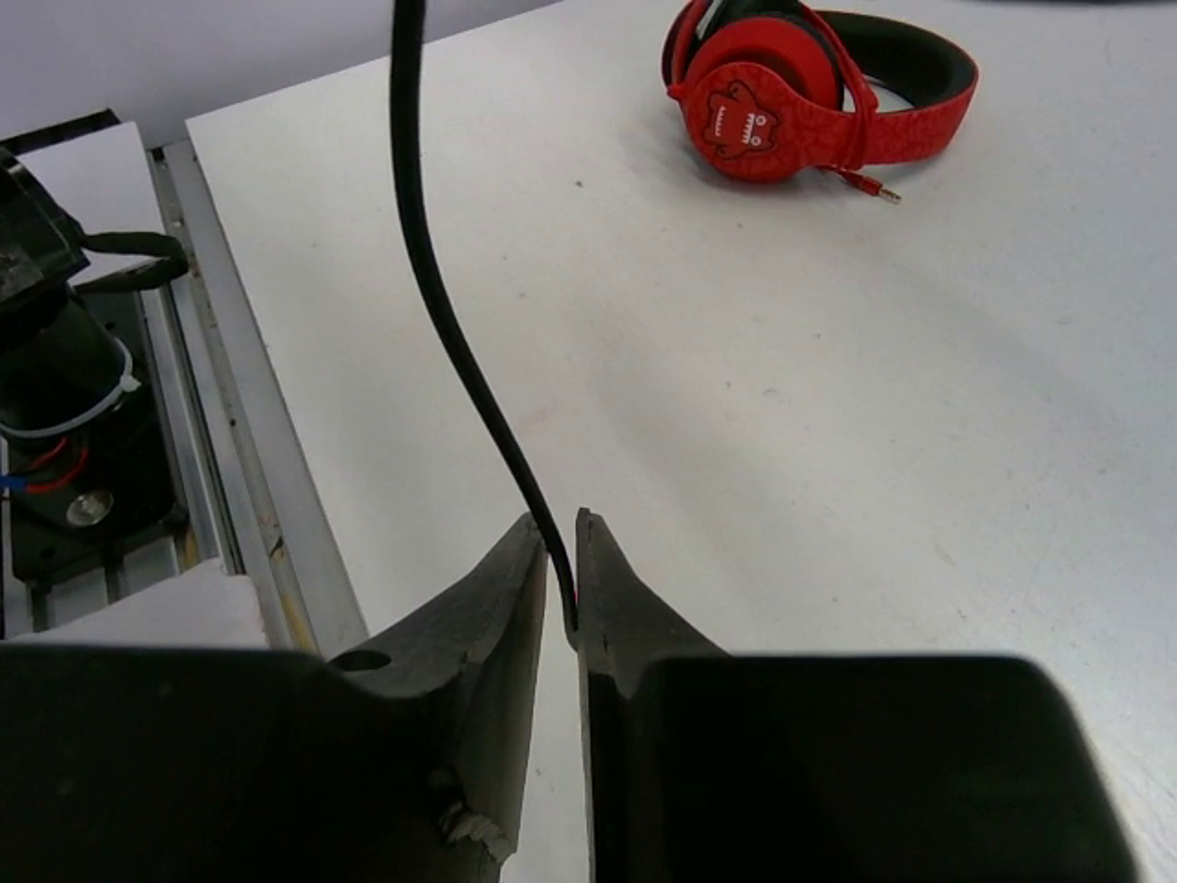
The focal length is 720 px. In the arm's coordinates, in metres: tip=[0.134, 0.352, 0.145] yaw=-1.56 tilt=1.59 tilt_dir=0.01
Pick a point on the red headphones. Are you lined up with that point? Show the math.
Red headphones: at (758, 72)
Spot straight below the gripper: (600, 741)
Gap right in the picture ≈ 0.088 m
Gap up in the picture ≈ 0.304 m
Picture right, in the arm's axes = (cos(yaw), sin(yaw)) = (cos(-1.56), sin(-1.56)) = (0.011, -1.000)
Picture up, in the arm's axes = (-sin(yaw), cos(yaw)) = (1.000, 0.011)
Move = gap right * picture right + gap up * picture up = 0.088 * (0.011, -1.000) + 0.304 * (1.000, 0.011) = (0.305, -0.085) m
Target = tip + move = (0.134, 0.352) + (0.305, -0.085) = (0.439, 0.267) m
Distance to move = sqrt(0.305^2 + (-0.085)^2) = 0.317 m
Lined up (within 0.02 m)? 0.317 >= 0.02, so no
